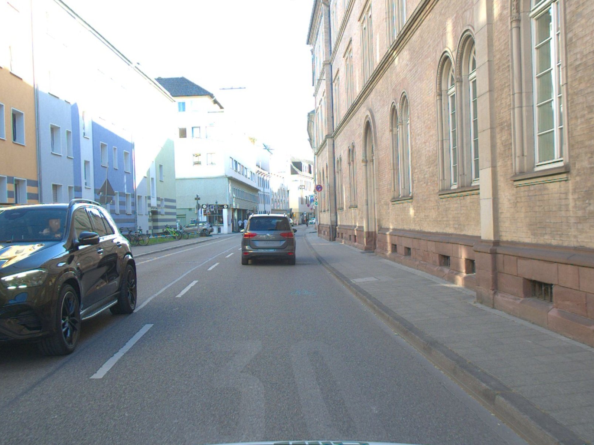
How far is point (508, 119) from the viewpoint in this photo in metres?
8.50

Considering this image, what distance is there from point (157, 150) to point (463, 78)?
40.7 meters

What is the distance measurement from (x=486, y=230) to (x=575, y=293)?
8.81 ft

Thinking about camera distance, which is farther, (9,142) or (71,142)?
(71,142)

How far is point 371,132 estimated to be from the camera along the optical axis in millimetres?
23250

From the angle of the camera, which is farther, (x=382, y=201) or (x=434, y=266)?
(x=382, y=201)

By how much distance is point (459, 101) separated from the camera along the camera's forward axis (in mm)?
11702

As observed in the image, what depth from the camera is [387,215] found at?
19.7 meters

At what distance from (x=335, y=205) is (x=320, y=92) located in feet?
29.5

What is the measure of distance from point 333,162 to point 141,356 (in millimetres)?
29547

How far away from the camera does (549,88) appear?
26.4ft

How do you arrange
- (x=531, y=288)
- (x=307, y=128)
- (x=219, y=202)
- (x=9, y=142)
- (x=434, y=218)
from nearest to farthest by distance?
(x=531, y=288) < (x=434, y=218) < (x=9, y=142) < (x=219, y=202) < (x=307, y=128)

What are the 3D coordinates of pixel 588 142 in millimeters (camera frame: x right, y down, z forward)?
(3096, -814, 6391)

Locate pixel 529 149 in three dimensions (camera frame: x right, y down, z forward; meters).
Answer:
(3.12, -0.93, 8.07)

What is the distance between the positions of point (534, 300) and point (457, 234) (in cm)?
448

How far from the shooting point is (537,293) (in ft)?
25.8

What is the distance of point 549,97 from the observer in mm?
8064

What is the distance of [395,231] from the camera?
18.1 m

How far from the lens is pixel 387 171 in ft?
63.2

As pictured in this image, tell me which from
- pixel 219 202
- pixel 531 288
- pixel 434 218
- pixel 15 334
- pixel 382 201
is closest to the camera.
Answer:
pixel 15 334

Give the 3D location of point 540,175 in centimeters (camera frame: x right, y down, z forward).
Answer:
(302, -56, 746)

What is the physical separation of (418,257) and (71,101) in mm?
23173

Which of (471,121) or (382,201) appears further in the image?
(382,201)
